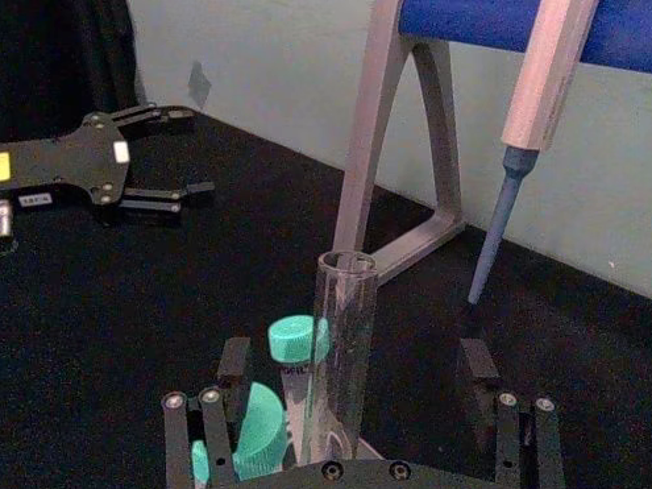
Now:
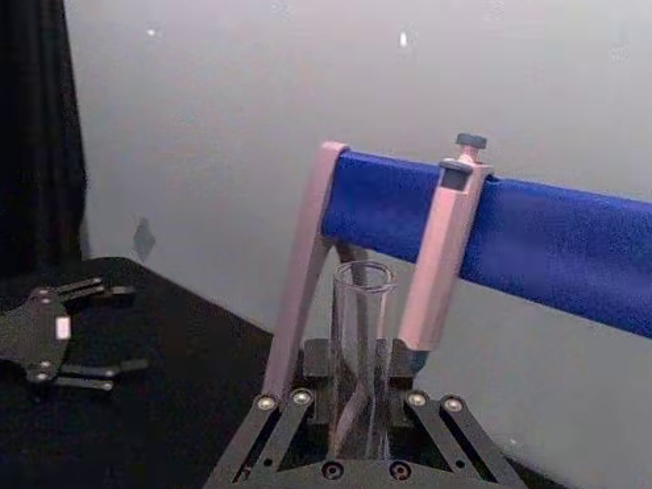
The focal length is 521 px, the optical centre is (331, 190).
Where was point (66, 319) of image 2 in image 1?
[124, 143]
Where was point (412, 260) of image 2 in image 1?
[517, 47]
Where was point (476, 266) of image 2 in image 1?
[604, 45]
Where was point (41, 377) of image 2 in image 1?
[105, 200]
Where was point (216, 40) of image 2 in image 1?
out of view
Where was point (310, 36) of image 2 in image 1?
out of view
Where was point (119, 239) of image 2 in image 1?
[174, 89]
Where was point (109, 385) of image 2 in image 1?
[177, 207]
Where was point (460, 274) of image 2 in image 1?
[582, 57]
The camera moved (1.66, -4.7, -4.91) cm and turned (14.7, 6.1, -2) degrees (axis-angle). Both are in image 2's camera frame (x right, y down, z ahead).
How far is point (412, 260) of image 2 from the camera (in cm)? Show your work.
Match in image 1: (517, 47)
Lens distortion: small
Without the rotation = (517, 47) rotated by (-14.7, -6.1, 2) degrees = (453, 192)
Disparity in y = 192 - 260 = -68 px
Pixels from centre = 192 - 190 = 2 px
Depth = (focal length × move down - pixels from centre × move ahead) / disparity = (521 × (-4.7) - 2 × (-4.91)) / (-68) = (-2448.7 - (-9.82)) / (-68) = -2438.88 / (-68) = 35.9 cm
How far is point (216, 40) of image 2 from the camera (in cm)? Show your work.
Match in image 1: out of view, so can't triangulate
Depth by eye ≈ 65.2 cm
